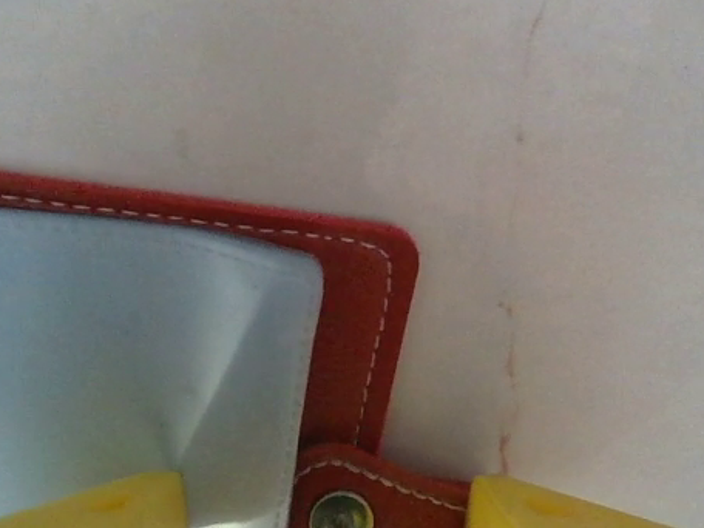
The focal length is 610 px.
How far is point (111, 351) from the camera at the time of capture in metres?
0.082

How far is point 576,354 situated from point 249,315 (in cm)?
5.1

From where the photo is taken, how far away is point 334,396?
0.091m

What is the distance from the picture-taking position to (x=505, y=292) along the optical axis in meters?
0.090

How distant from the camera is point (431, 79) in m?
0.078

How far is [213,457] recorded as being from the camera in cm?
8.8

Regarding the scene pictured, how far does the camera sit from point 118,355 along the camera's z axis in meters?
0.083

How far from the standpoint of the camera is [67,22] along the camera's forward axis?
71 mm

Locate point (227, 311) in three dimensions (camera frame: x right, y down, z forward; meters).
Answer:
(-0.017, 0.006, 0.082)

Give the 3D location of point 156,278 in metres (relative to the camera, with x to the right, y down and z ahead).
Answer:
(-0.026, 0.002, 0.080)

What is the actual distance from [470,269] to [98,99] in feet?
0.179

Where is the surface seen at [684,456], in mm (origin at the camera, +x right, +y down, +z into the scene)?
(56, 33, 104)

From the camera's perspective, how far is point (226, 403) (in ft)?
0.280

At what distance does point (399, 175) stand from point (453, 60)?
0.016m

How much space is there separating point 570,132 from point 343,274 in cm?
3.6

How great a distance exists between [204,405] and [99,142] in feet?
0.126

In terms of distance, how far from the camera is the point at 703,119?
3.32 inches
